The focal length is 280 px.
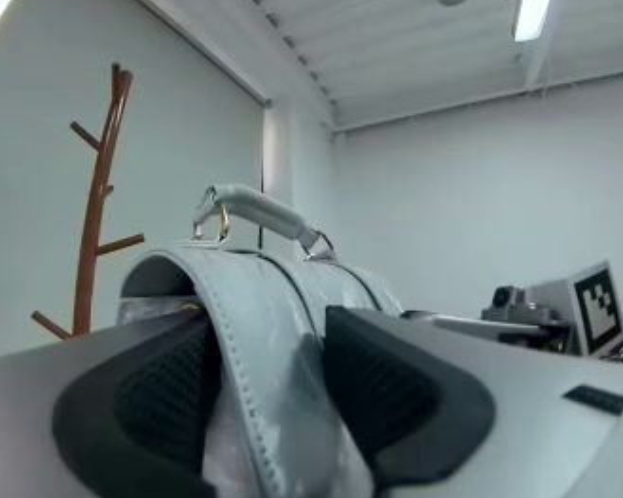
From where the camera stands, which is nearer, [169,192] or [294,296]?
[294,296]

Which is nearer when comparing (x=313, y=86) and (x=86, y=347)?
(x=86, y=347)

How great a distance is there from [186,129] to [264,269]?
125.8 centimetres

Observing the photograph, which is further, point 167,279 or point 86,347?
point 167,279

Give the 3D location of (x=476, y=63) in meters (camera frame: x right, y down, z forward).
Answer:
(1.496, -1.491, 1.992)

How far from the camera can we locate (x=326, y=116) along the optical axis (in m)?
2.425

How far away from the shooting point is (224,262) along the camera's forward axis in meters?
0.097

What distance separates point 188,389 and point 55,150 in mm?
914

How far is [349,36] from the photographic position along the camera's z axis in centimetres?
176.8

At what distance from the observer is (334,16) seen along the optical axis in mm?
1577

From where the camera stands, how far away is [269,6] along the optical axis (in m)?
1.453

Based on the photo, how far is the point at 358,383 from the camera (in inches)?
3.51

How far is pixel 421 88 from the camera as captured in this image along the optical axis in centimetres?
232.9

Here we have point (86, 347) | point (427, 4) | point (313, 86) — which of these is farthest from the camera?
point (313, 86)

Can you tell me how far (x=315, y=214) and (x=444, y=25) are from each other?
176.1cm

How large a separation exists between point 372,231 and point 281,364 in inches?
104.75

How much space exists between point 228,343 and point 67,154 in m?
0.926

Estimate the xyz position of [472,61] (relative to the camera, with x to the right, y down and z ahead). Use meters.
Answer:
(1.452, -1.498, 1.977)

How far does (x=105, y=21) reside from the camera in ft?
2.086

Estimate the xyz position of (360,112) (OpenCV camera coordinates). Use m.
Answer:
(0.524, -1.324, 2.615)

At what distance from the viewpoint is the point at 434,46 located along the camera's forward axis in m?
1.839

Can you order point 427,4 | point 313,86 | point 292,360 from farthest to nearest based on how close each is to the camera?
point 313,86 > point 427,4 > point 292,360

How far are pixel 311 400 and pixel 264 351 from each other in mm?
27
